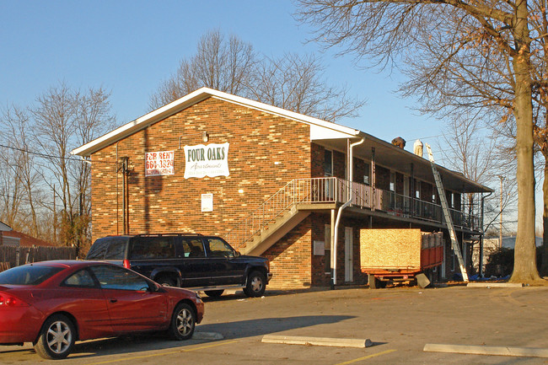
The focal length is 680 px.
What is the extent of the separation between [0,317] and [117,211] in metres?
21.2

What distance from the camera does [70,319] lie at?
9.74 meters

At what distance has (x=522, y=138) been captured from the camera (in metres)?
24.8

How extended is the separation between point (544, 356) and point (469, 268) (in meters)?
41.0

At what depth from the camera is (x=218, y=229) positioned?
2783cm

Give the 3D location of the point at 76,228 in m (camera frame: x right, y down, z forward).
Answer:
(-11.58, 2.67, 39.91)

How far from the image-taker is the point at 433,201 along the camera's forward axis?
42.4 metres

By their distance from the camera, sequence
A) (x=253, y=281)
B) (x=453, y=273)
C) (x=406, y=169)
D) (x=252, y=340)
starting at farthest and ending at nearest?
(x=453, y=273)
(x=406, y=169)
(x=253, y=281)
(x=252, y=340)

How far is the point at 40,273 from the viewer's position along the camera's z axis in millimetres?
9914

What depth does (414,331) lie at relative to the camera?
11906 millimetres

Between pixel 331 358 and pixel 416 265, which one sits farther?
pixel 416 265

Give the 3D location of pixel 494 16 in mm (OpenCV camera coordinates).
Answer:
(7589, -5717, 23453)

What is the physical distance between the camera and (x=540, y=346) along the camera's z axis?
10000 mm

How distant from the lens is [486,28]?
2286cm

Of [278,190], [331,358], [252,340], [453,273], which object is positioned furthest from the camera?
[453,273]

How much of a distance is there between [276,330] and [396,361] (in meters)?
3.99

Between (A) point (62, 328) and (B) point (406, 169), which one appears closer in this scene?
(A) point (62, 328)

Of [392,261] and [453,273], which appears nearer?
[392,261]

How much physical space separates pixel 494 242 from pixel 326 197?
147 feet

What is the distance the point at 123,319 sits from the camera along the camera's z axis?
10.4 m

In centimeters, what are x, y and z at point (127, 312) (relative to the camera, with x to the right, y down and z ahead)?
(-226, 200, 1052)

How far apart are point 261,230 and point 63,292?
52.2 ft

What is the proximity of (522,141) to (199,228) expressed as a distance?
13.0 metres
